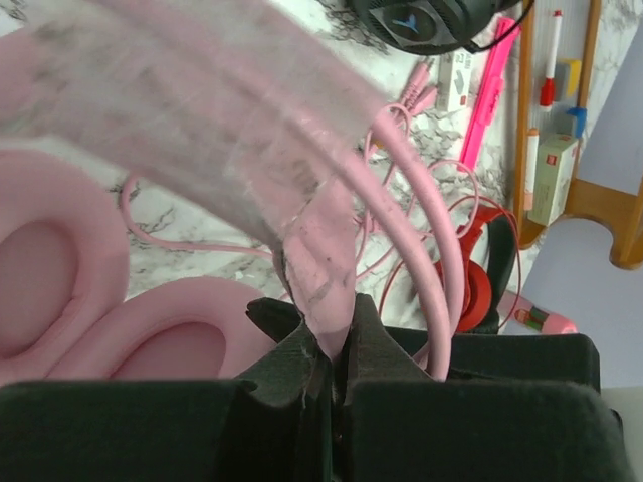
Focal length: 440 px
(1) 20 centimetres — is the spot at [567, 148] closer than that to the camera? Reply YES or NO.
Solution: NO
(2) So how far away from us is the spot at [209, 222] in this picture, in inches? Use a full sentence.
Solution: The camera is separated from the spot at [209, 222] by 11.9 inches.
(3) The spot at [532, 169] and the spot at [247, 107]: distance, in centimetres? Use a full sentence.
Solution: The distance separating the spot at [532, 169] and the spot at [247, 107] is roughly 54.7 centimetres.
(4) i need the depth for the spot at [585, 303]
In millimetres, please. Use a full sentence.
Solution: The spot at [585, 303] has a depth from the camera of 729 millimetres.
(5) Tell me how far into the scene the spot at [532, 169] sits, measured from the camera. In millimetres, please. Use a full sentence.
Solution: The distance from the camera to the spot at [532, 169] is 543 millimetres.
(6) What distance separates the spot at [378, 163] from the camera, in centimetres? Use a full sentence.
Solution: Relative to the camera, the spot at [378, 163] sits at a depth of 38.9 centimetres.
